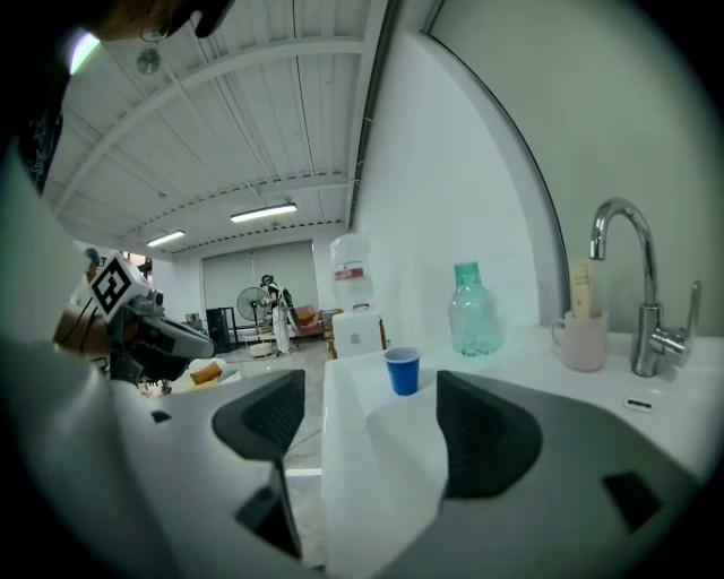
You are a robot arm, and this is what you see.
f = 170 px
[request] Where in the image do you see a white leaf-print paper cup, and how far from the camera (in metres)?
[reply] no white leaf-print paper cup visible
